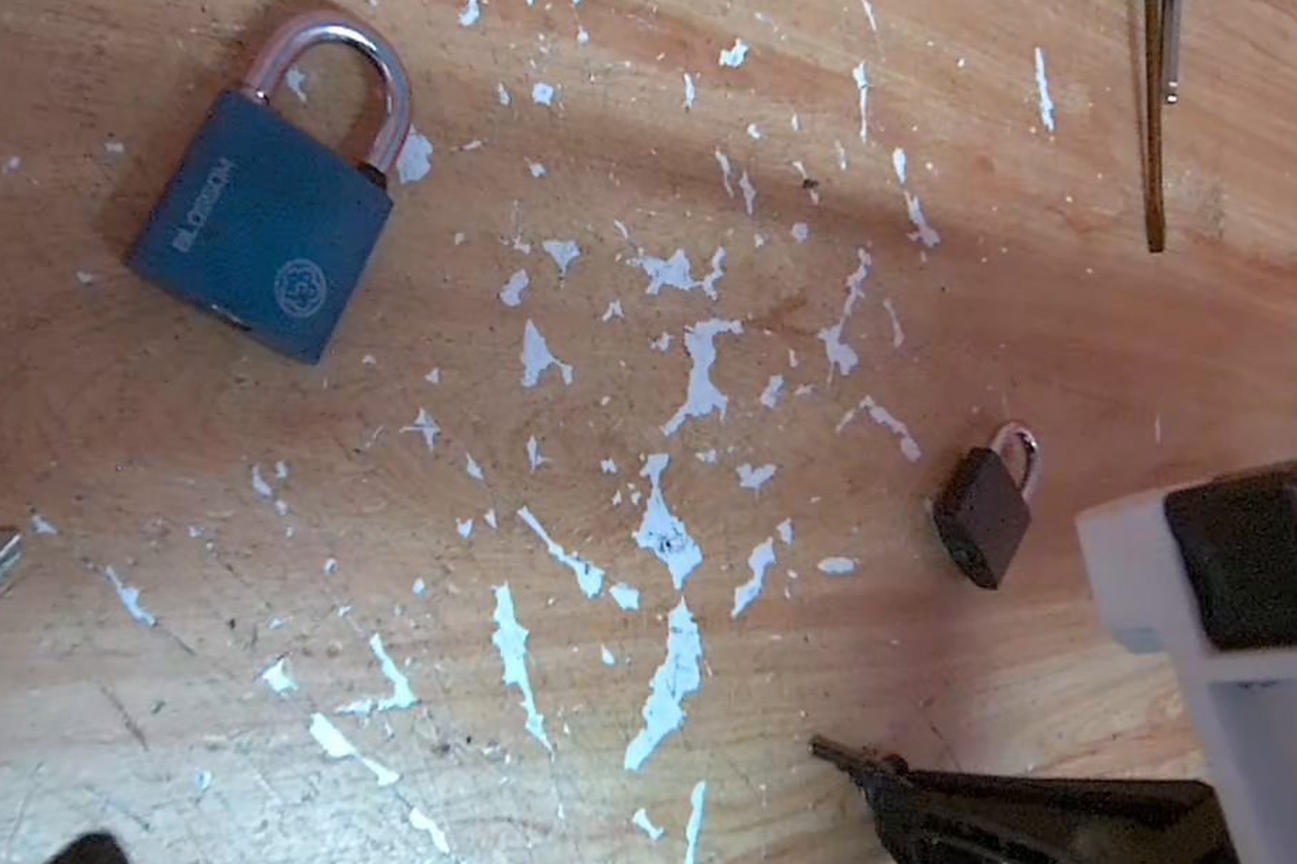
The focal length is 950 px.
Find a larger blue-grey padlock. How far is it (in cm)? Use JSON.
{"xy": [260, 229], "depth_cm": 17.3}
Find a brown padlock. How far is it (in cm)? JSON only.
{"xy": [987, 506], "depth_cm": 30.1}
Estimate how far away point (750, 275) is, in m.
0.262
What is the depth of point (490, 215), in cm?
21.6
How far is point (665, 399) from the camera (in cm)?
24.3
